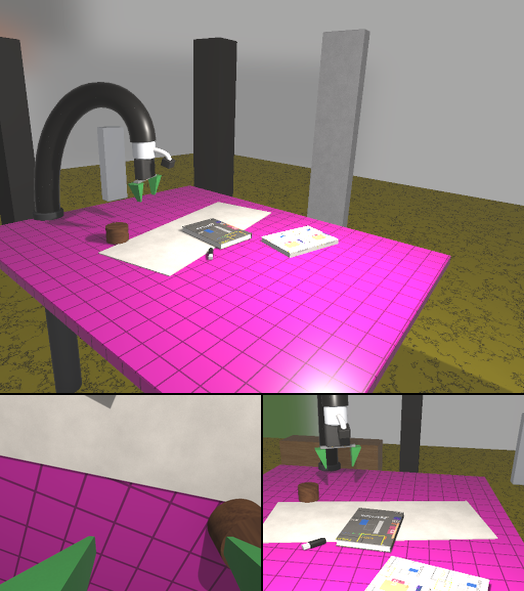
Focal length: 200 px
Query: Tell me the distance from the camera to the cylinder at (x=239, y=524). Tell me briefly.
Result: About 174 mm from the camera.
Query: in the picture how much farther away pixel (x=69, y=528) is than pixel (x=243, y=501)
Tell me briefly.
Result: 40 mm.
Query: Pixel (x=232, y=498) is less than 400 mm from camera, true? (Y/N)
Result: Y
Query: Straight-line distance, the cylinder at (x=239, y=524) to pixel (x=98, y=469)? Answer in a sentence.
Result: I'd say 142 mm.
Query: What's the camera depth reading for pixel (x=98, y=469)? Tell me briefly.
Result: Close to 214 mm.
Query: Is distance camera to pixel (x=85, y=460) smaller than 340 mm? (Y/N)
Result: Y
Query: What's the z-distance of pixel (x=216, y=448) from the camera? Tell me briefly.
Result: 197 mm from the camera.
